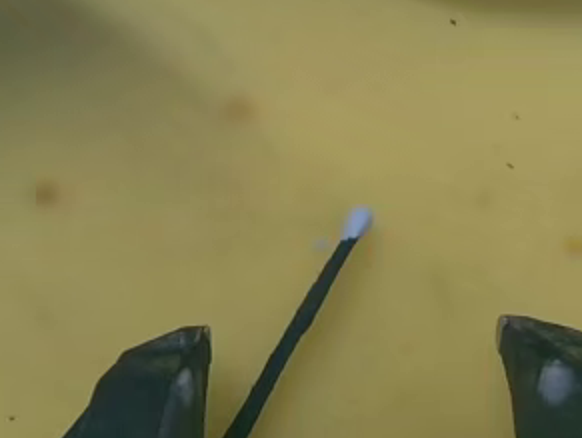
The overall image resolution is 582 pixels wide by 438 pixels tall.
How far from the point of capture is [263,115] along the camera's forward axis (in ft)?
0.447

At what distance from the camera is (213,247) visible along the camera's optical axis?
118 millimetres

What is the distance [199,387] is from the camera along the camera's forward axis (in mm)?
87

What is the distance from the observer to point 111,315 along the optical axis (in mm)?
111

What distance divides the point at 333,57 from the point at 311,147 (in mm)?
23

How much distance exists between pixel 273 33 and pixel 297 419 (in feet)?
0.258

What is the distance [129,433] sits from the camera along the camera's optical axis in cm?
7.0

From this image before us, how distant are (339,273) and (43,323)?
0.142 feet

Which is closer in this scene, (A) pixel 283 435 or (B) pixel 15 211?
(A) pixel 283 435

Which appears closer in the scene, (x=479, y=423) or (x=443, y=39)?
(x=479, y=423)

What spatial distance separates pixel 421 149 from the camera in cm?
13.1

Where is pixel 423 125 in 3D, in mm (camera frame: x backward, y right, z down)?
(-134, 22, -16)

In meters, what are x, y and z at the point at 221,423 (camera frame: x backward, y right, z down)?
(-0.100, -0.009, 0.027)

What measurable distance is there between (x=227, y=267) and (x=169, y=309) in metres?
0.011

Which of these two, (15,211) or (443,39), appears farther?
(443,39)

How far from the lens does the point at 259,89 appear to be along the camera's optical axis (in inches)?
5.52

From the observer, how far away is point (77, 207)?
124 mm

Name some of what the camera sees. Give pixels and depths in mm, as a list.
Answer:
- match (287,347): 107 mm
